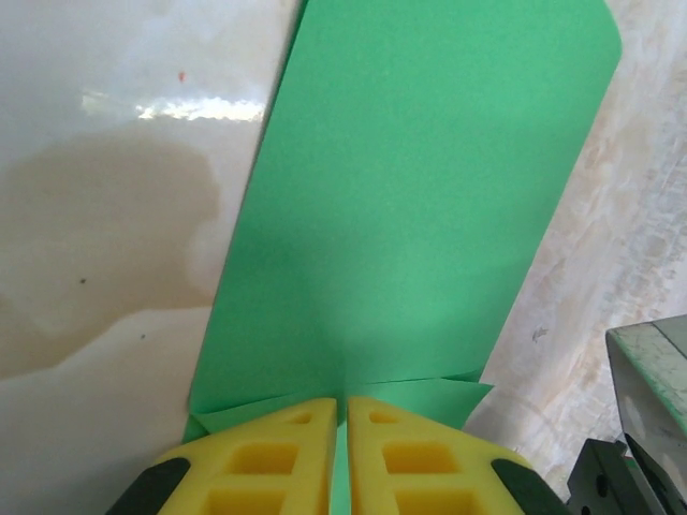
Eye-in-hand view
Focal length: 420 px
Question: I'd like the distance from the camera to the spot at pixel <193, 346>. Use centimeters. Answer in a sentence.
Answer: From the lens, the spot at pixel <193, 346> is about 6.5 cm away.

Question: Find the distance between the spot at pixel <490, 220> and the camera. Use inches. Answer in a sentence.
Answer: The z-distance from the camera to the spot at pixel <490, 220> is 4.3 in.

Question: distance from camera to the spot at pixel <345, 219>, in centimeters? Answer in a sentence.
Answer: In camera coordinates, the spot at pixel <345, 219> has a depth of 7.6 cm.

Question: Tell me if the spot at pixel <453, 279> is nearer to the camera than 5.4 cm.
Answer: No.

